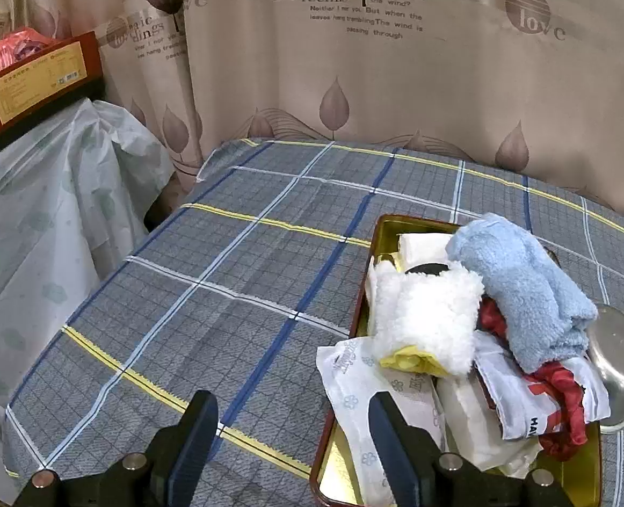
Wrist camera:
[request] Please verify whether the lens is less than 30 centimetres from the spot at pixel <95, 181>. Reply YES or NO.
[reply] NO
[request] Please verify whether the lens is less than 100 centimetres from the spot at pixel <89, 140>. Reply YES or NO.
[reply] YES
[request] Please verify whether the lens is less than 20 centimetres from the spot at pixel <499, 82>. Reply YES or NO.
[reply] NO
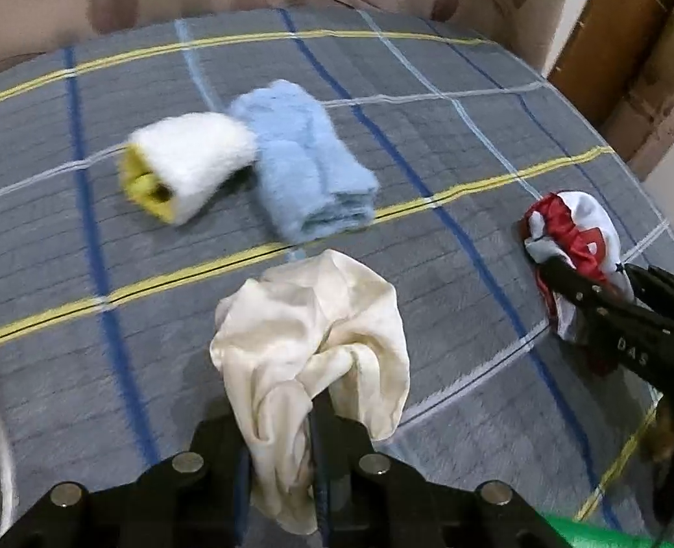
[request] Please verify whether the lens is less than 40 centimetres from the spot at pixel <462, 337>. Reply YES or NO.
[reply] YES
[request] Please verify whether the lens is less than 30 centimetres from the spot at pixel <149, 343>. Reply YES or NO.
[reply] YES
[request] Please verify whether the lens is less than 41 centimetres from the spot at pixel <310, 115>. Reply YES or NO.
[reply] YES
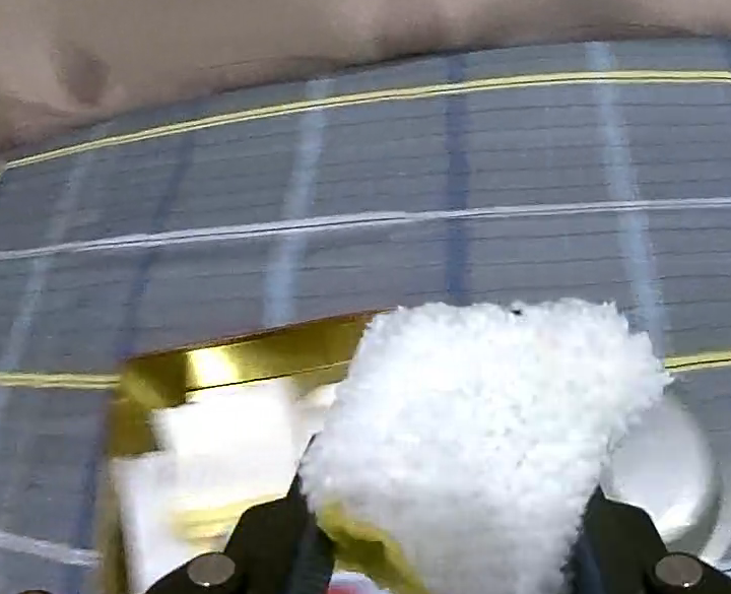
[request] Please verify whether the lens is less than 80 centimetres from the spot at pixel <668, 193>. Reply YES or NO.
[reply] YES
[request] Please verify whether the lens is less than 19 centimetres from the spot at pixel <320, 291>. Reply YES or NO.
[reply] NO
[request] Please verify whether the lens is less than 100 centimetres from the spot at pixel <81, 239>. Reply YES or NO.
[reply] YES
